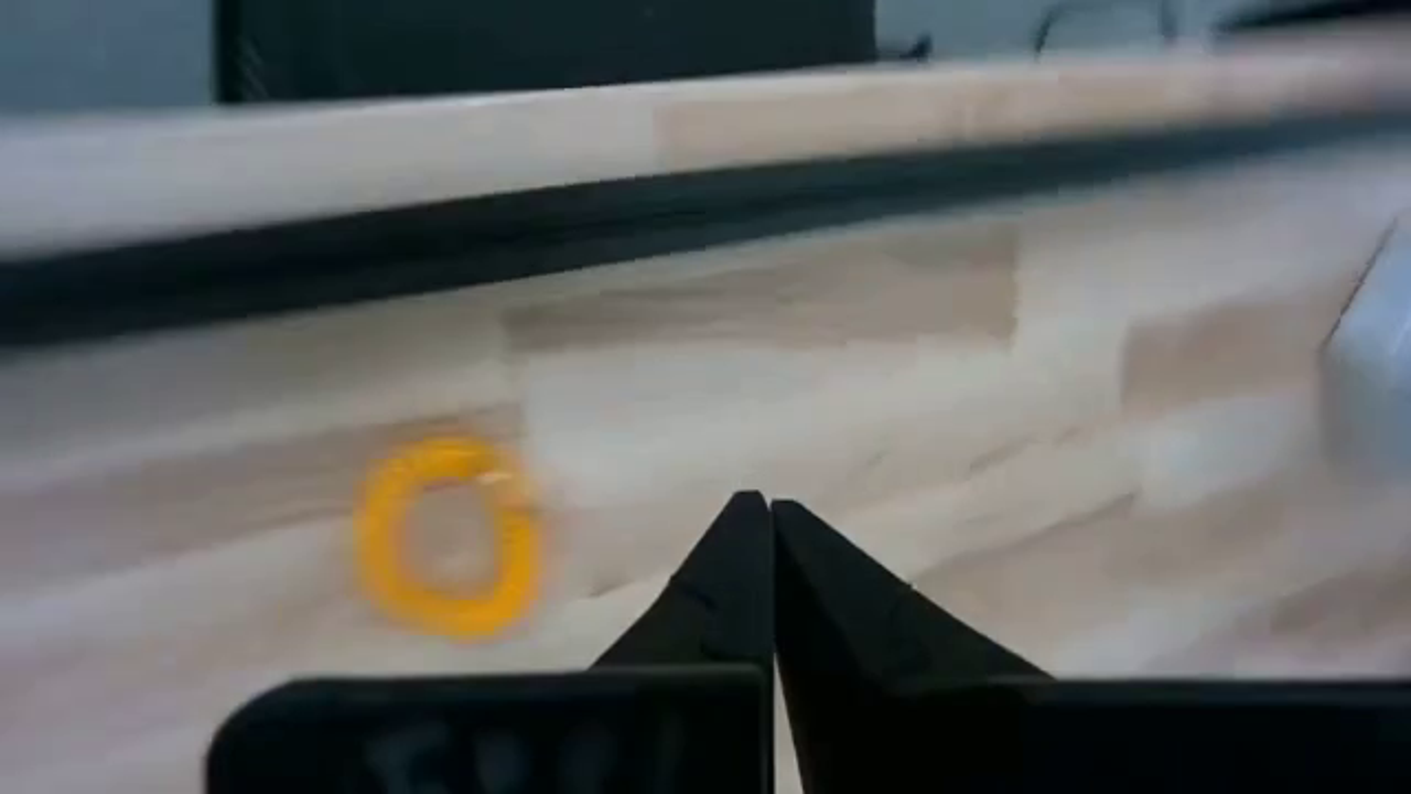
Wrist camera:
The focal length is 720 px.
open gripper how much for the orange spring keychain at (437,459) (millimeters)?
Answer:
Approximately 55 millimeters
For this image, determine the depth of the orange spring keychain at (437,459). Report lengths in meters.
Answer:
Approximately 0.224 meters
